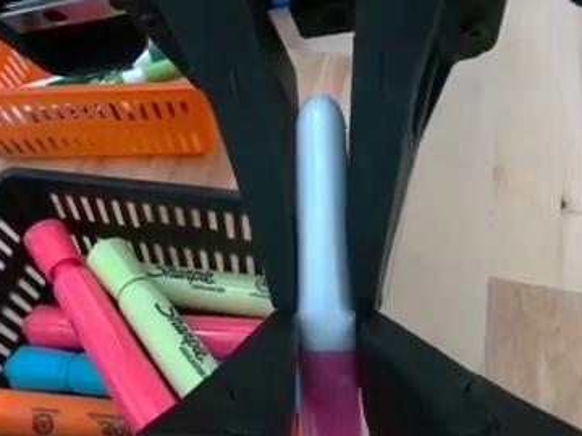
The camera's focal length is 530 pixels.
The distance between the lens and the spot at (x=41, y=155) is 28.6 cm.
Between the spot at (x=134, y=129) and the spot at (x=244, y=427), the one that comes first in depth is the spot at (x=244, y=427).
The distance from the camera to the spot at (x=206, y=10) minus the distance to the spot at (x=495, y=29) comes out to -2.6 cm.
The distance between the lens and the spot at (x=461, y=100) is 30.4 cm.
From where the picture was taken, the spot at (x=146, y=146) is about 27.7 cm away.
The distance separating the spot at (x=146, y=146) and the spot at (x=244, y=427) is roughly 23.8 cm.
